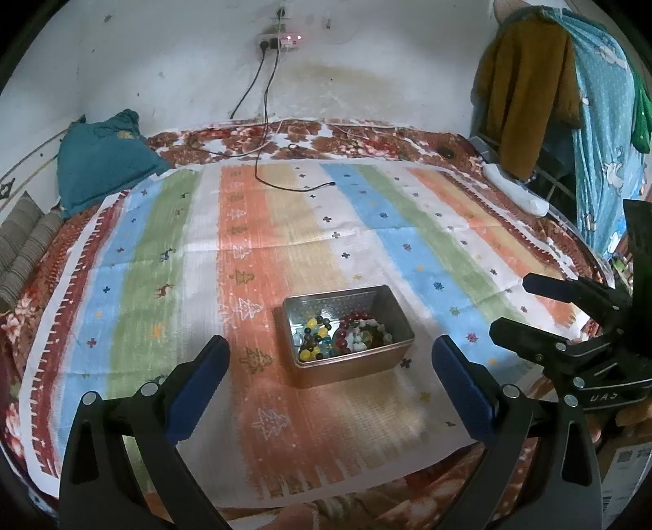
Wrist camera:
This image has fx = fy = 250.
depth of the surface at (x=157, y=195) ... 53.3 cm
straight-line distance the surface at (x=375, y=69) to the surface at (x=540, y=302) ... 112.6 cm
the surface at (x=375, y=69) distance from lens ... 87.3 cm
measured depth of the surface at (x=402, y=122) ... 109.8 cm
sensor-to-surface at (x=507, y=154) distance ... 89.6 cm
